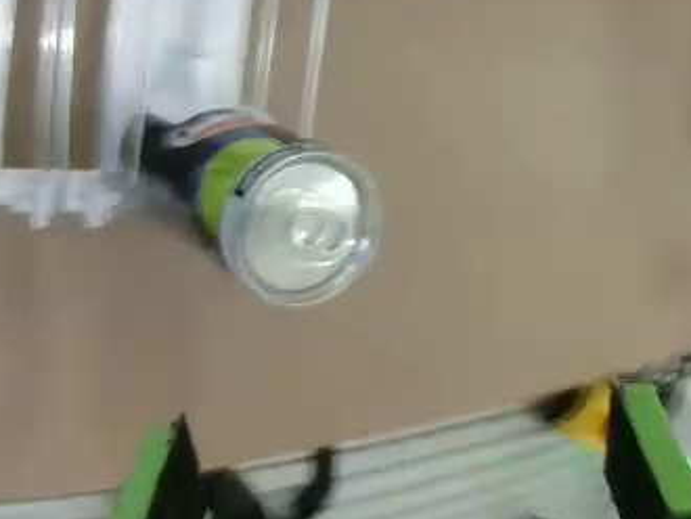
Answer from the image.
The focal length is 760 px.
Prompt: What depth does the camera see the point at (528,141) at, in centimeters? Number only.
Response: 50.0

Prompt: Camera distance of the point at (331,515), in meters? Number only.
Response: 0.699

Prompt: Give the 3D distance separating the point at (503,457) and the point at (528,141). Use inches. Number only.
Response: 16.9

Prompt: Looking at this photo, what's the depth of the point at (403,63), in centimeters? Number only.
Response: 42.8

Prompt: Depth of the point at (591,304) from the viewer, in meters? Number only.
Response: 0.588

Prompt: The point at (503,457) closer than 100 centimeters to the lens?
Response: yes

